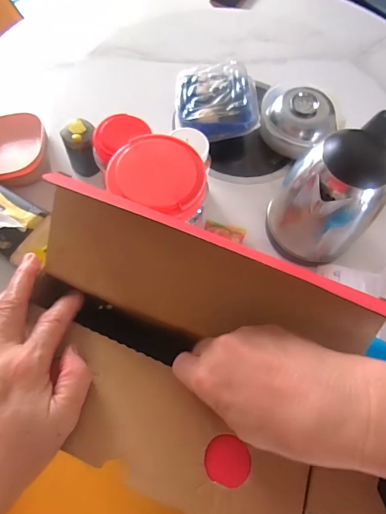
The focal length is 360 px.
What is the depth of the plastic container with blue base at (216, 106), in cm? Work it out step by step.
Opposite edges: (174, 103), (258, 103)
True size ≈ 15.5 cm
Size in pixels = 258 - 174 = 84 px
Depth = focal length * true size / size in pixels = 360 * 15.5 / 84 = 66.4 cm
